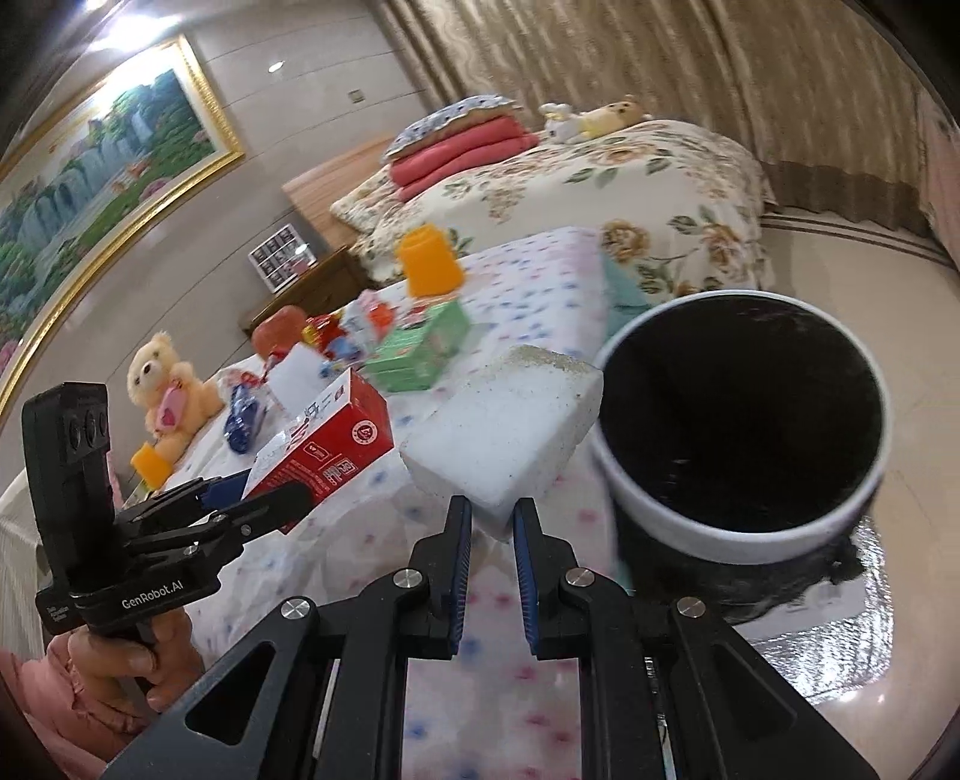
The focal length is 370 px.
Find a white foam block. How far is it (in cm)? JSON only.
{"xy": [501, 440], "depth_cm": 12.4}
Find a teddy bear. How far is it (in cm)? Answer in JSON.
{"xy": [178, 402], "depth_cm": 46.9}
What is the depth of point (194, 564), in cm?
9.4
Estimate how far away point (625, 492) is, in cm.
16.7
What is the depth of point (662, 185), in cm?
62.2
